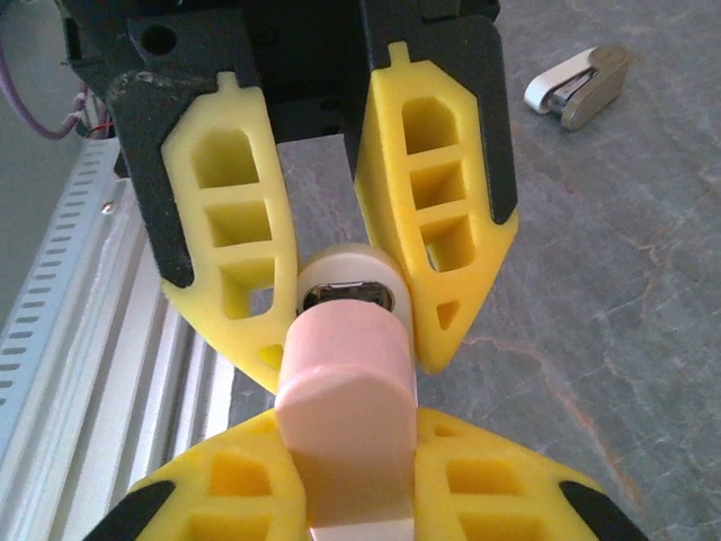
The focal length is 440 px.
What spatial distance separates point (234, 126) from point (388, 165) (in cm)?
2.9

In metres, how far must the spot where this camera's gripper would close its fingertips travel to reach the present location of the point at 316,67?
0.085

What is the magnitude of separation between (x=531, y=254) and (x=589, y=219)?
4.4 cm

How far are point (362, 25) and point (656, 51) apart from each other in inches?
13.83

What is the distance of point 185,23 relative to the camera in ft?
0.252

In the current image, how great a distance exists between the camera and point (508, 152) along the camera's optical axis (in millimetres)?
87

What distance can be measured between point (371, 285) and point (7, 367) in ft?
0.992

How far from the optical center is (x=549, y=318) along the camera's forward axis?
0.236m

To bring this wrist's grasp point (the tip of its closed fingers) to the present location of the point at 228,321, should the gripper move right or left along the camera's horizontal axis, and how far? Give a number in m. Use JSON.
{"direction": "left", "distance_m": 0.026}

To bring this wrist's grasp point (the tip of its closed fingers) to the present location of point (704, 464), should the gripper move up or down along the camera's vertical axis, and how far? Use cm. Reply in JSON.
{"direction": "down", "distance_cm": 5.1}

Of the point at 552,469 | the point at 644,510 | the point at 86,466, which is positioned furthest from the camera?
the point at 86,466

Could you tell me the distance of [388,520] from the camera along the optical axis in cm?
7.5

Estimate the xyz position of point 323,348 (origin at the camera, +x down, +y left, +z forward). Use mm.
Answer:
(12, 6, 67)

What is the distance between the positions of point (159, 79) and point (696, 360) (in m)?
0.254

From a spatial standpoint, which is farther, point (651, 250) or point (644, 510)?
point (651, 250)

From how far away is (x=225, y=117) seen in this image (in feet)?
0.258

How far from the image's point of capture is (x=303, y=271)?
0.300ft

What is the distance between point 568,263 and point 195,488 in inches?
9.38

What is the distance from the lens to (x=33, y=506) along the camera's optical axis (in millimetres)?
229

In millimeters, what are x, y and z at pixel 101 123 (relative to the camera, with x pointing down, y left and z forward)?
(-130, 239, 397)

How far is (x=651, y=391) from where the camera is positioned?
21.0 centimetres

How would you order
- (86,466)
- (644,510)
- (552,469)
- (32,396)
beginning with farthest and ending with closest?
(32,396) → (86,466) → (644,510) → (552,469)

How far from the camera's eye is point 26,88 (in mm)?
447

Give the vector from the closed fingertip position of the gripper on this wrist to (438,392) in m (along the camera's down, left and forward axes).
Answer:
(0.029, -0.038, 0.133)

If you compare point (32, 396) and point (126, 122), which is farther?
point (32, 396)

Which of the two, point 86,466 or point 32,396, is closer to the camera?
point 86,466

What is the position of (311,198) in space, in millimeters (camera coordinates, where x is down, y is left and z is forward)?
(-48, 38, 309)
